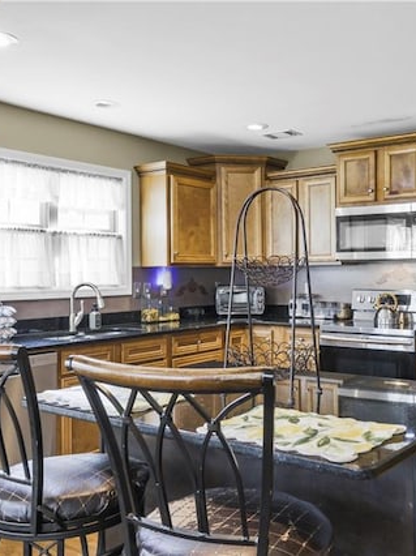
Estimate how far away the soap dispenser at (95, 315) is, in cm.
437.9
